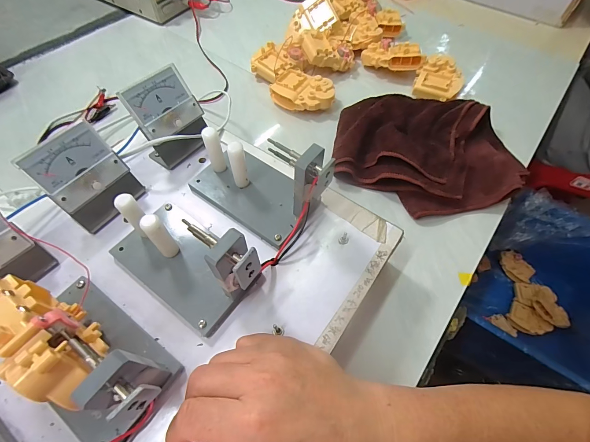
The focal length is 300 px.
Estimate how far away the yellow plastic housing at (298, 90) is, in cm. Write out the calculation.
Endpoints: (270, 84), (334, 100)
Real size ≈ 10.5 cm
Size in the image = √((334 − 270)² + (100 − 84)²) = 66 px
Depth = focal length × real size / size in the image = 300 × 10.5 / 66 = 47.7 cm
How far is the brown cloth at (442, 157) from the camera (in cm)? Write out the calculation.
Endpoints: (332, 157), (527, 171)
Real size ≈ 26.5 cm
Size in the image = √((527 − 332)² + (171 − 157)²) = 196 px
Depth = focal length × real size / size in the image = 300 × 26.5 / 196 = 40.6 cm
